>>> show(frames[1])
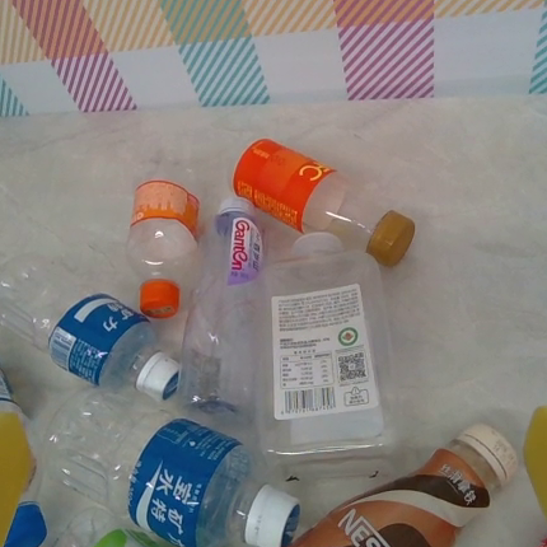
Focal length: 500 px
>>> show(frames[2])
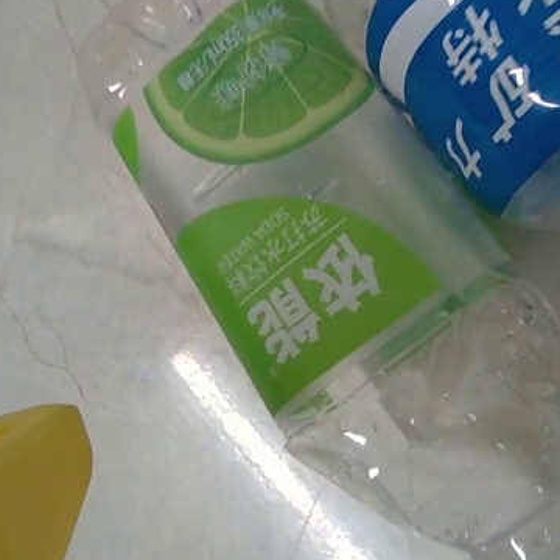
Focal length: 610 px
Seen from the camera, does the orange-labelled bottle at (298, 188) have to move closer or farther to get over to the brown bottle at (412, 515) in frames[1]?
Closer
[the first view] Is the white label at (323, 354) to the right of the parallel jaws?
Yes
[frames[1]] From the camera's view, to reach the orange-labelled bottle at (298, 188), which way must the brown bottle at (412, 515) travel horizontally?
Left
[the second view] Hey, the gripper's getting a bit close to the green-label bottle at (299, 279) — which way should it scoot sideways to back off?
Right
